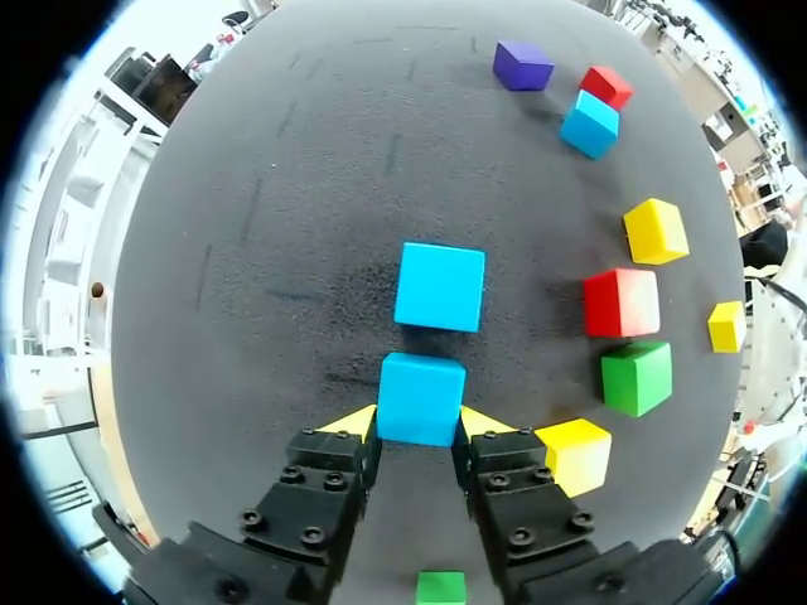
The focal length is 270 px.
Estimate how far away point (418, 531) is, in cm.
11.7
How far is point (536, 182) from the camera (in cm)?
12.7
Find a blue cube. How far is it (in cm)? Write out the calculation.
Pixel: (421, 397)
Edge pixels: (379, 395), (460, 405)
Span in the image = √((460 − 379)² + (405 − 395)²) = 82 px
True span ≈ 3.0 cm
Distance from the camera = focal length × true span ÷ span in the image = 270 × 3.0 ÷ 82 = 9.9 cm
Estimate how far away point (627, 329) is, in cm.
9.0
